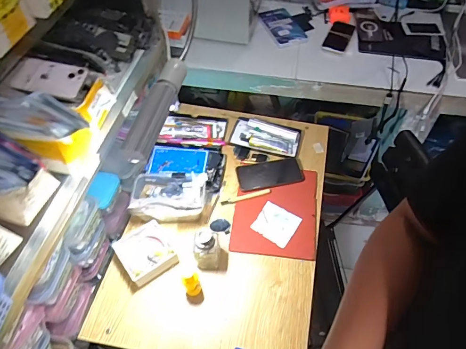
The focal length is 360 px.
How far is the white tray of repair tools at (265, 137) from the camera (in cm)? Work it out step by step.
Opposite edges: (234, 128), (299, 144)
Actual size across the view ≈ 19.1 cm
Size in pixels = √((299 − 234)² + (144 − 128)²) = 67 px
Distance = focal length × actual size ÷ size in pixels = 360 × 19.1 ÷ 67 = 102.6 cm
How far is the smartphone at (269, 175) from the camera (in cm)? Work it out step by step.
Opposite edges: (237, 180), (301, 169)
Actual size across the view ≈ 17.4 cm
Size in pixels = √((301 − 237)² + (180 − 169)²) = 65 px
Distance = focal length × actual size ÷ size in pixels = 360 × 17.4 ÷ 65 = 96.4 cm
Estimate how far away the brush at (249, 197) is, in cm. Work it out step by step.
Opposite edges: (220, 204), (271, 189)
Actual size across the view ≈ 13.3 cm
Size in pixels = √((271 − 220)² + (204 − 189)²) = 53 px
Distance = focal length × actual size ÷ size in pixels = 360 × 13.3 ÷ 53 = 90.3 cm
